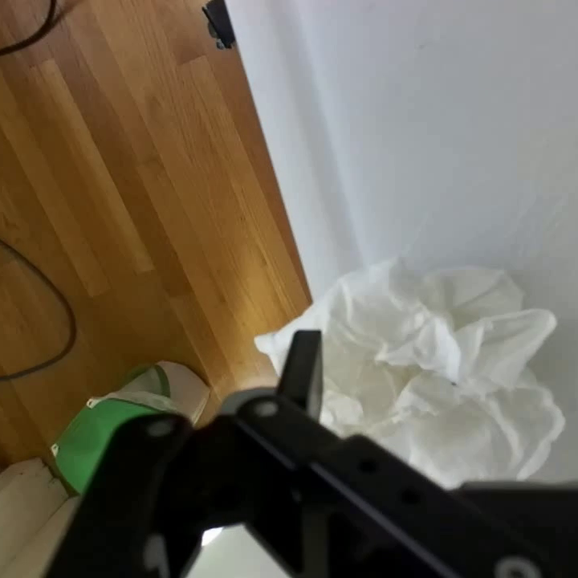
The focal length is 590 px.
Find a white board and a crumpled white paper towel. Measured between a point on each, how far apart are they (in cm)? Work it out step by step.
White board: pixel (572, 160), depth ≈ 18.5 cm
Crumpled white paper towel: pixel (441, 362), depth ≈ 18.8 cm
Difference in the image plane ≈ 7.6 cm
Depth difference = 18.8 - 18.5 = 0.3 cm
Total distance = √(difference in the image plane² + depth difference²) = √(7.6² + 0.3²) = 7.6 cm
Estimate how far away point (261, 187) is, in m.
1.229
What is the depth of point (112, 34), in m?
1.150
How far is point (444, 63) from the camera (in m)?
0.179
